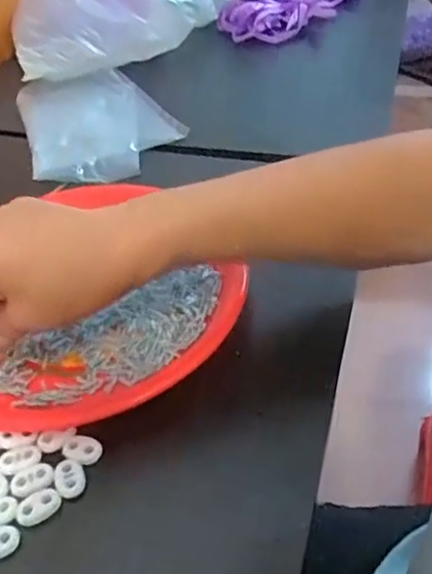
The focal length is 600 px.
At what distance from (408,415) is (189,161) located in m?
1.051

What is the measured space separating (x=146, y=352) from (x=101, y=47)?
444mm

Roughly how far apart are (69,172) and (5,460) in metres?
0.290

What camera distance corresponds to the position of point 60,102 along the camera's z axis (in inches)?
25.85

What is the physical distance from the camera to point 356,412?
1.425 metres

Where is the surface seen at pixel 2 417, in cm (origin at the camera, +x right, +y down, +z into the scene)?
(-12.1, 7.4, 36.9)

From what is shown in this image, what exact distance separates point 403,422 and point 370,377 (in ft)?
0.475

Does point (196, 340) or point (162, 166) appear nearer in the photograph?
point (196, 340)

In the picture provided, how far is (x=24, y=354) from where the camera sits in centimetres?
41.7

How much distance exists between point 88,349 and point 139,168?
220 millimetres

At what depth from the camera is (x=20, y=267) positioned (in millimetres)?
330

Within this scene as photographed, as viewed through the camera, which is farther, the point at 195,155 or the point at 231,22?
the point at 231,22

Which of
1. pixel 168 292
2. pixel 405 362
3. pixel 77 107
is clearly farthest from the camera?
pixel 405 362

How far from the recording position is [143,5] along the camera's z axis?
0.719 metres

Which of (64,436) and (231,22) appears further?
(231,22)

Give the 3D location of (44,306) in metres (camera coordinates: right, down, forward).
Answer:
(-0.090, 0.010, 0.336)

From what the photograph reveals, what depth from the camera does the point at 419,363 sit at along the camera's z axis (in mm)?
1362

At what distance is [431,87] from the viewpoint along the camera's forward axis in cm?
211.7

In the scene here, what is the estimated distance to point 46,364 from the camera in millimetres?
411

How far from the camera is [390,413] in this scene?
1.416 meters

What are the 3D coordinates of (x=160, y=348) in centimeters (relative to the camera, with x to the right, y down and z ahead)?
(-3.5, 4.0, 40.7)

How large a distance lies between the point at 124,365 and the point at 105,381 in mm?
15

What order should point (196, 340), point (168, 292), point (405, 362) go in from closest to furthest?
point (196, 340)
point (168, 292)
point (405, 362)
